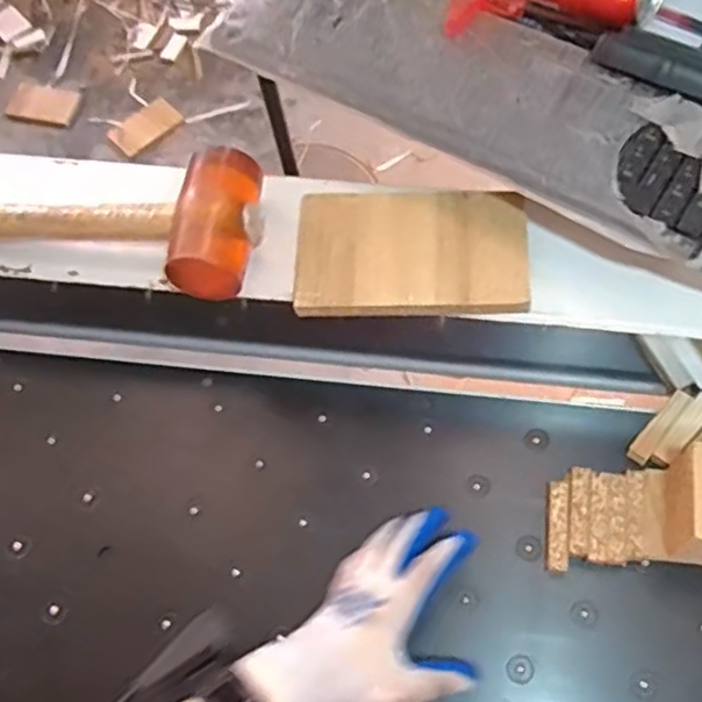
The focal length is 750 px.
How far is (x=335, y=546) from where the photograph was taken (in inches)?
25.58

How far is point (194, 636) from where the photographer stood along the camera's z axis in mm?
524

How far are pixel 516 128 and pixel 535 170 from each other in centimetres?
3.9

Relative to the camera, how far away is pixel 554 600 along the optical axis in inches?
23.41

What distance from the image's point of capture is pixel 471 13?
0.622m

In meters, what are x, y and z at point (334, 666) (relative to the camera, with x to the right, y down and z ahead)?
(-0.011, 0.216, 0.503)

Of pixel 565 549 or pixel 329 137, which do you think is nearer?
pixel 565 549

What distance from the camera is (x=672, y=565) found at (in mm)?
592

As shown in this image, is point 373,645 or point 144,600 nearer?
point 373,645

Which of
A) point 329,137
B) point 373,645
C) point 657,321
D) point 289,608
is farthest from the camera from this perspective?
point 329,137

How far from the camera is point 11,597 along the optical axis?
0.662m

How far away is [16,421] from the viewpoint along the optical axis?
2.425 ft

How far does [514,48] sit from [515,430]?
314mm

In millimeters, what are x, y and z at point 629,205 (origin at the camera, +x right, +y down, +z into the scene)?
(198, -103, 528)

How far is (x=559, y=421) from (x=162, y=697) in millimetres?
390

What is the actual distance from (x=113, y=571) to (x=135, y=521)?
0.150ft

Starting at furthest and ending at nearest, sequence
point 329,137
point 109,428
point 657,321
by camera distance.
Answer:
point 329,137
point 109,428
point 657,321

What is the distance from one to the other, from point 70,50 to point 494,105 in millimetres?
2170

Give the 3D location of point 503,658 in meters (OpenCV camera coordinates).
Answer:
(0.123, 0.248, 0.581)

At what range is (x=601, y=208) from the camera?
0.535m

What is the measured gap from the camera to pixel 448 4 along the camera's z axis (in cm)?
63.0

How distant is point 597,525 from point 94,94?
2118 millimetres
